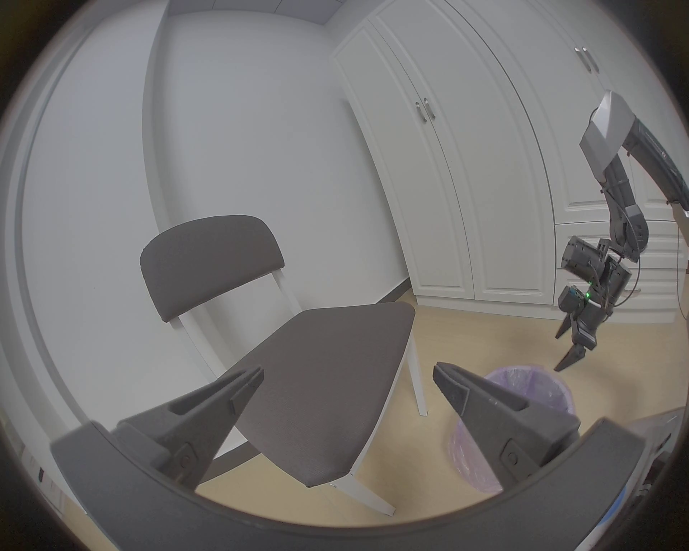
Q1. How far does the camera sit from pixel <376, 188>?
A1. 127.1 centimetres

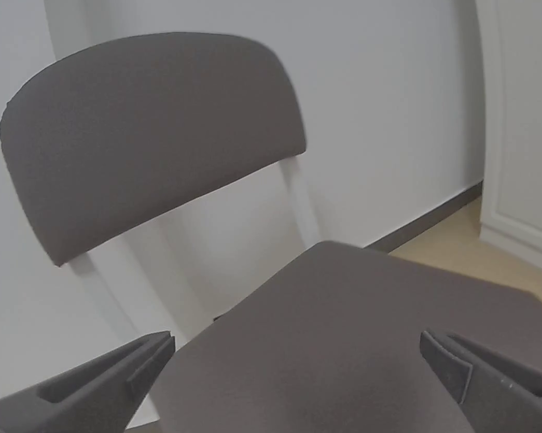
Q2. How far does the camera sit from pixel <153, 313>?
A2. 42.9 centimetres

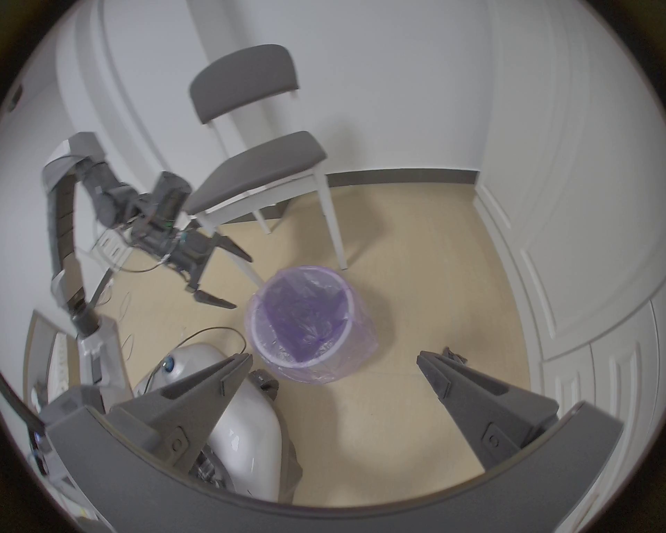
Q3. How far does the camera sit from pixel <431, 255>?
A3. 65.1 centimetres

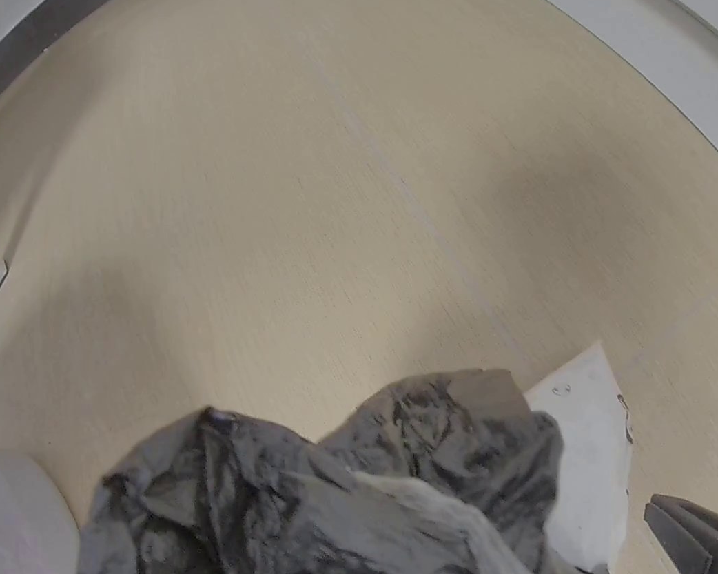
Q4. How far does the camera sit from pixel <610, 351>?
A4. 16.5 centimetres

